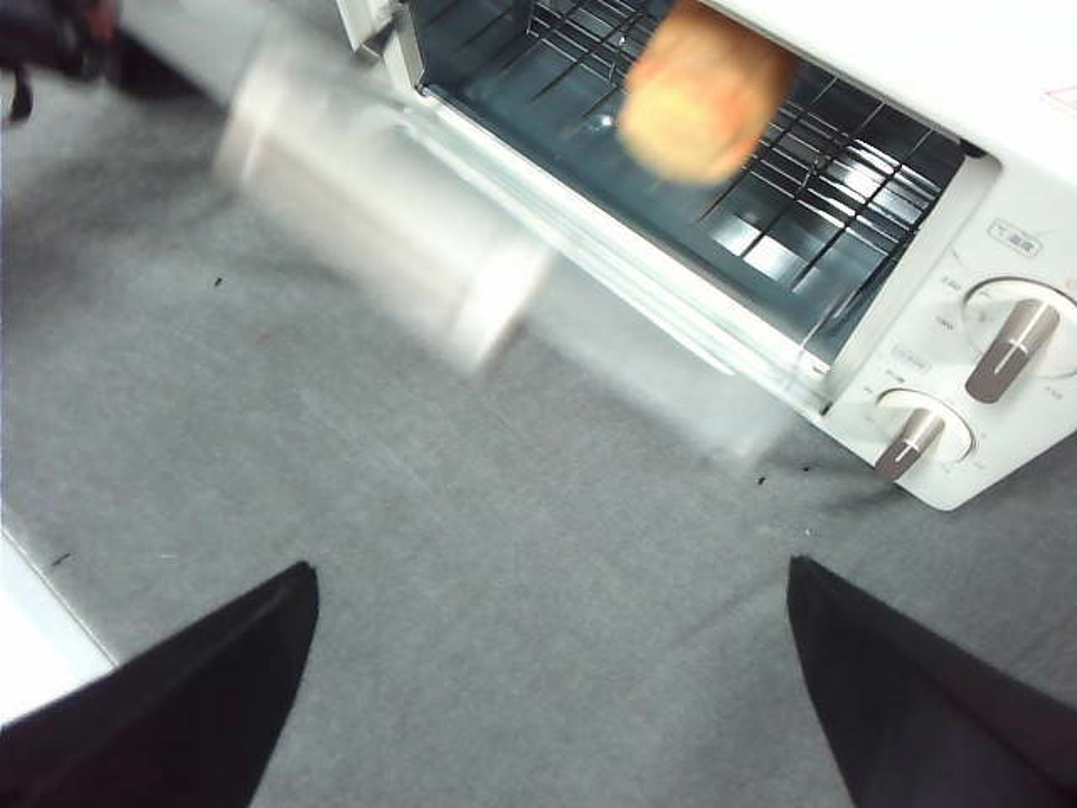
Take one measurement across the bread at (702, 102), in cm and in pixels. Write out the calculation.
Real span ≈ 5.3 cm
Edge pixels: (637, 64), (761, 136)
Span in pixels = √((761 - 637)² + (136 - 64)²) = 143 px
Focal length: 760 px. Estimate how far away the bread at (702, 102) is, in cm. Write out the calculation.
Distance from the camera = focal length · real span / span in pixels = 760 · 5.3 / 143 = 28.2 cm
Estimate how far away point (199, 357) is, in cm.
40.2
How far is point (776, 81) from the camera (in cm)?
26.3
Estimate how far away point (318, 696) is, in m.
0.331
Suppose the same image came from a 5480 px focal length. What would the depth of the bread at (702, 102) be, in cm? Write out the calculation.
Distance from the camera = focal length · real span / span in pixels = 5480 · 5.3 / 143 = 203.1 cm
